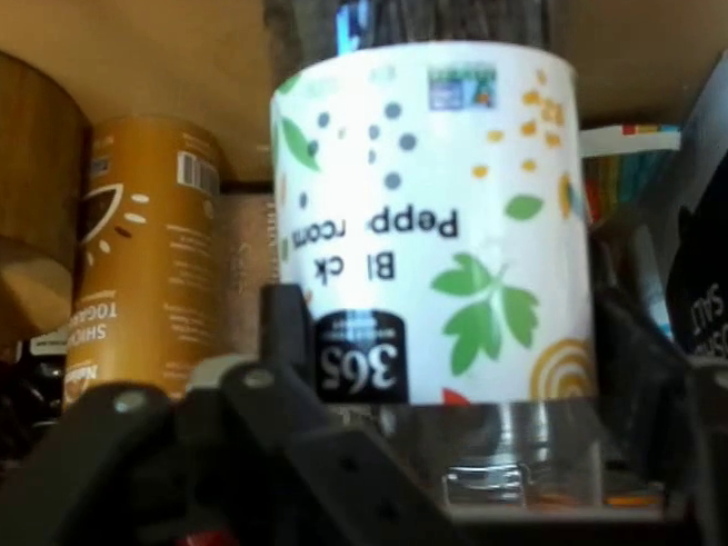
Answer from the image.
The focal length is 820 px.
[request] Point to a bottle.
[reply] column 426, row 229
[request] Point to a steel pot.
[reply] No steel pot in view, so I can't say.
